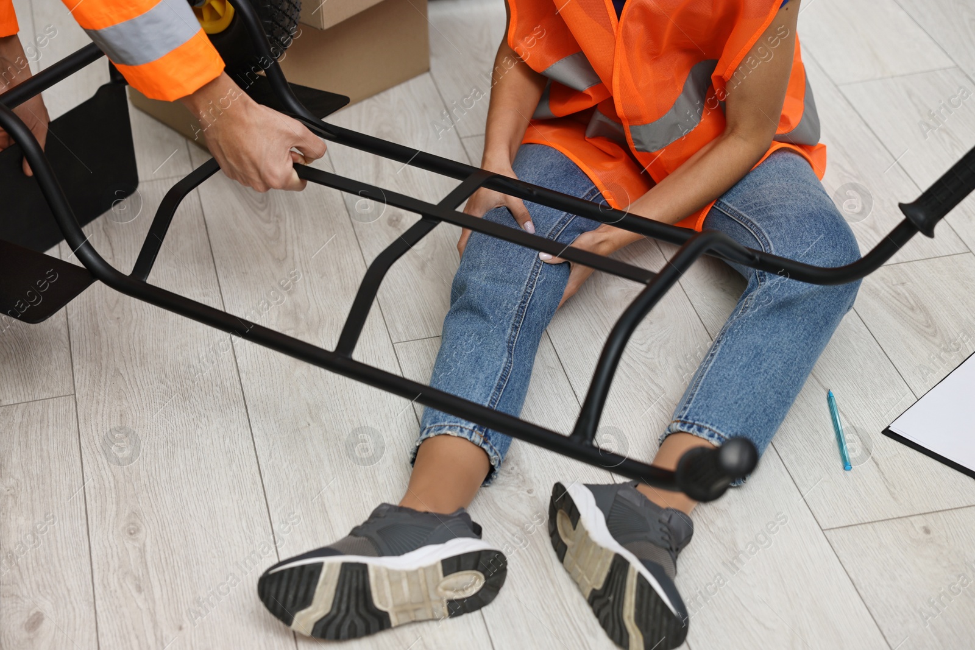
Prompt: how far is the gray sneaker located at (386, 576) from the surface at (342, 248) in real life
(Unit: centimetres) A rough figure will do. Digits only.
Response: 66

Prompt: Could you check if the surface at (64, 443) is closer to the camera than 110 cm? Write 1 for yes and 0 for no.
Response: 0

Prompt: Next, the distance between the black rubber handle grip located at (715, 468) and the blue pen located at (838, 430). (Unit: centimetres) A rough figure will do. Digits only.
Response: 53

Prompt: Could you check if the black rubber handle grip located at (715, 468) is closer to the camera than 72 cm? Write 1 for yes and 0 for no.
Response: 0

